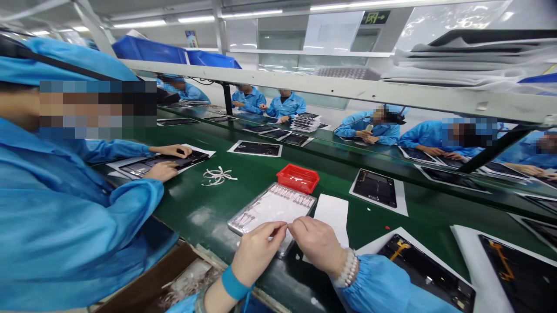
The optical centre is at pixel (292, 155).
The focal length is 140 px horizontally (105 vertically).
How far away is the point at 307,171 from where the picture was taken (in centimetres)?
53.7

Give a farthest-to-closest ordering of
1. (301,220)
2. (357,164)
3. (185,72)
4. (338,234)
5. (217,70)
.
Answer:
(357,164) > (185,72) > (217,70) > (338,234) > (301,220)

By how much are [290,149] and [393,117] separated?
86.5 centimetres

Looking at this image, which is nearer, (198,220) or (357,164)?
(198,220)

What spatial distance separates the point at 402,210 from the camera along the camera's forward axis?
48.4cm

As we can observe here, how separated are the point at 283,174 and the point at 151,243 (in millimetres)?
578

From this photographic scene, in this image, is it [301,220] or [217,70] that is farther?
[217,70]

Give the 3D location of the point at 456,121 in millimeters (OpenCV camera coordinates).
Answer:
(1473, -405, 1217)

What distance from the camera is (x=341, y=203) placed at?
1.454 ft

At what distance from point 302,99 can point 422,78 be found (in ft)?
4.676

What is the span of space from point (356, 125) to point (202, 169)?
1.252 meters

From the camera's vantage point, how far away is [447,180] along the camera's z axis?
0.762 meters

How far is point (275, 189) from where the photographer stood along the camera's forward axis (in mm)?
474

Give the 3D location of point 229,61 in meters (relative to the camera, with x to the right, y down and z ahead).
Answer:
(-0.269, -0.515, 0.558)

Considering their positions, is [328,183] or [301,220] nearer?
[301,220]

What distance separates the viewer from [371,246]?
33.9 cm

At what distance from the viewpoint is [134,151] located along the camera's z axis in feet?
1.790

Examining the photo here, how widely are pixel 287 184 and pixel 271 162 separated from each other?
23.3 cm

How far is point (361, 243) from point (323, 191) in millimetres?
208

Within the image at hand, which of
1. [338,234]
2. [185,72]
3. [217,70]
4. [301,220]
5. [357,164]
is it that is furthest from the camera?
[357,164]

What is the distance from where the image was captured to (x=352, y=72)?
35.2 cm

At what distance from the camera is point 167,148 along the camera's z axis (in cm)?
58.3

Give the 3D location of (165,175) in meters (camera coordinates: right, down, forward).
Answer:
(-0.421, 0.090, 0.443)
